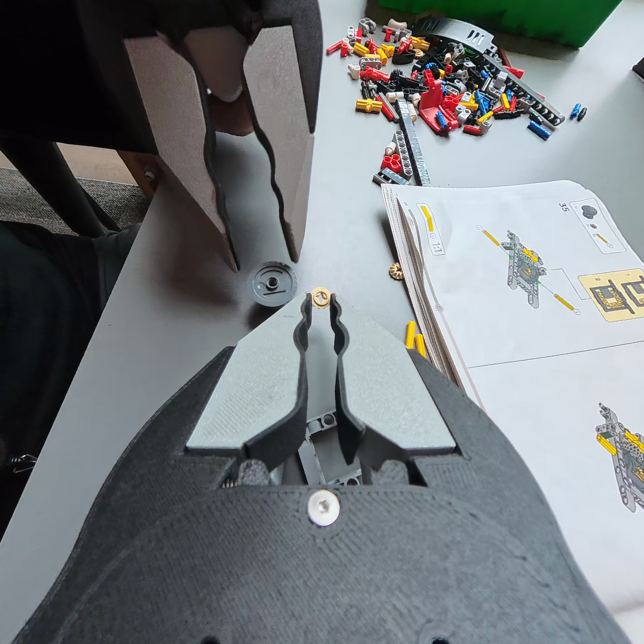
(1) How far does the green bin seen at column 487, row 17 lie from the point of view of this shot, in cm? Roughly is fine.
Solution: 33 centimeters.
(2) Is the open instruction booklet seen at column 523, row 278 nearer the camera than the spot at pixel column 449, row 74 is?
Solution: yes
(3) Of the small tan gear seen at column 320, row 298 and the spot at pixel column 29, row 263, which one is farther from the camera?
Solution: The spot at pixel column 29, row 263 is farther.
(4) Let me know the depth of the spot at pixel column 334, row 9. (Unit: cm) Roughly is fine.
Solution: Roughly 33 centimeters from the viewpoint.
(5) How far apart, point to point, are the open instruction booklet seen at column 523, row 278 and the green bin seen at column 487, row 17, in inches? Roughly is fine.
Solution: approx 15 inches
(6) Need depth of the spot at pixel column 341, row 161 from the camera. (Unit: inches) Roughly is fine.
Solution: I'd estimate 9 inches.
